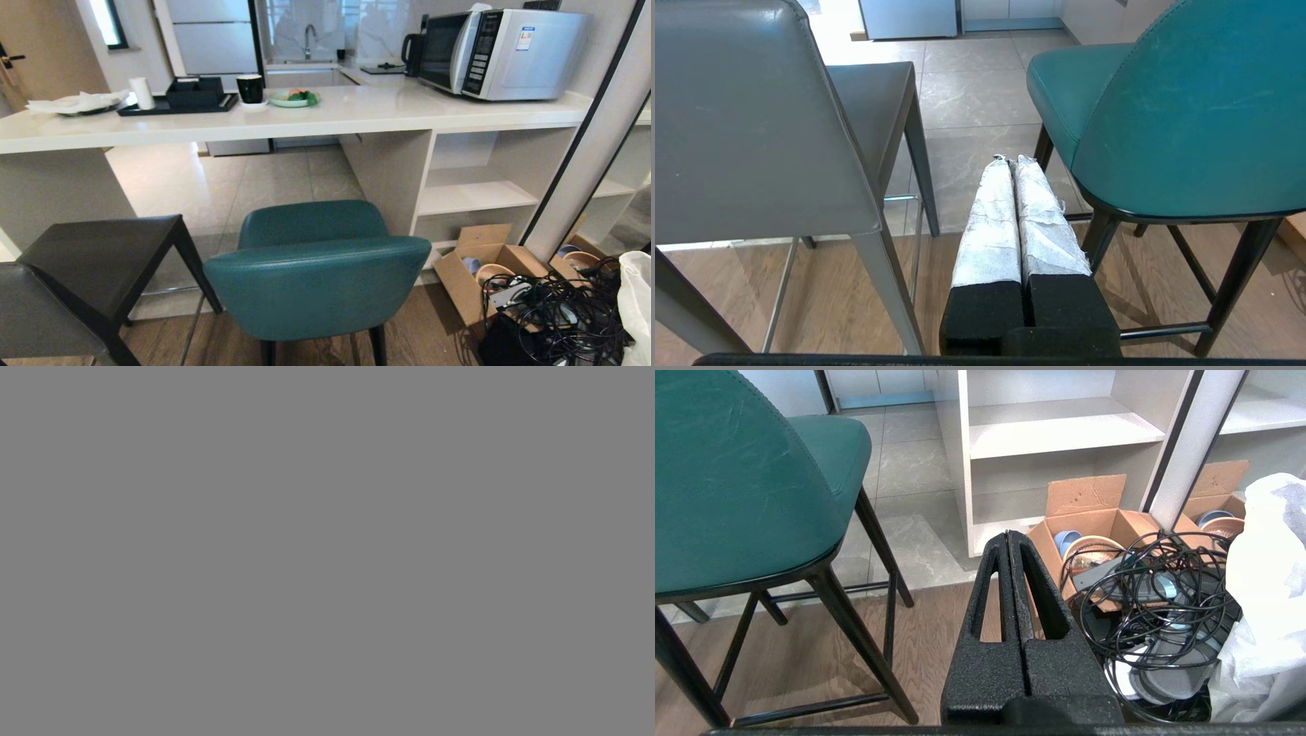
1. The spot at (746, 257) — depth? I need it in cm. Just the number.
103.0
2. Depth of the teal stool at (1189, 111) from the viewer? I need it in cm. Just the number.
28.1
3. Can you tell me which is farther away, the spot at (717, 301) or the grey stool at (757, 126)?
spot at (717, 301)
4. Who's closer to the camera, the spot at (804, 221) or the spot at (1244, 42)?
spot at (1244, 42)
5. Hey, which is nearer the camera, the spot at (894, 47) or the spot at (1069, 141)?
spot at (1069, 141)
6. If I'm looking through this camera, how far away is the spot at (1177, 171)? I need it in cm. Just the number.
33.7
